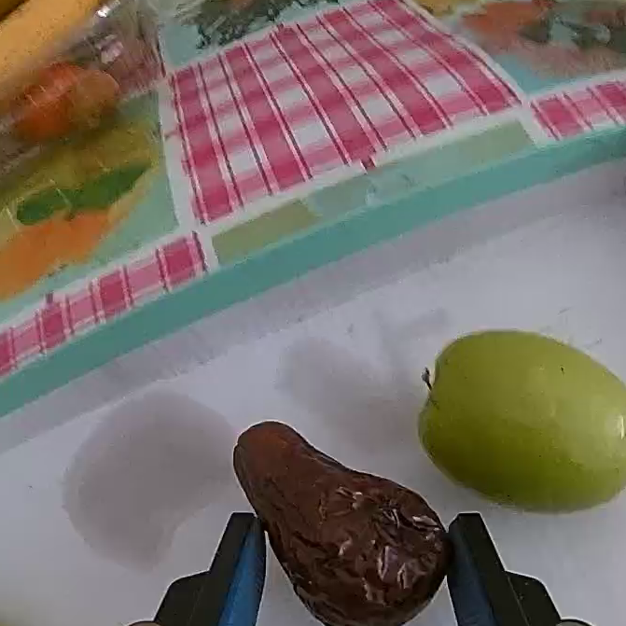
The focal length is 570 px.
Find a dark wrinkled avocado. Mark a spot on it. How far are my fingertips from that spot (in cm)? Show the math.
Where the fingertips would meet: pixel (354, 540), depth ~ 12.9 cm
Dark wrinkled avocado: pixel (360, 548), depth ~ 10.4 cm
Forward = object depth - fingertip depth = 10.4 - 12.9 = -2.5 cm
Right of the fingertips ~ 0.1 cm
Down from the fingertips ~ -0.5 cm
Distance = sqrt(forward**2 + right**2 + down**2) = sqrt((-2.5)**2 + 0.1**2 + (-0.5)**2) = 2.6 cm
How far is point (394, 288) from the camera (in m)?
0.167
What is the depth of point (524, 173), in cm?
14.8
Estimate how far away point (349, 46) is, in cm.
22.1
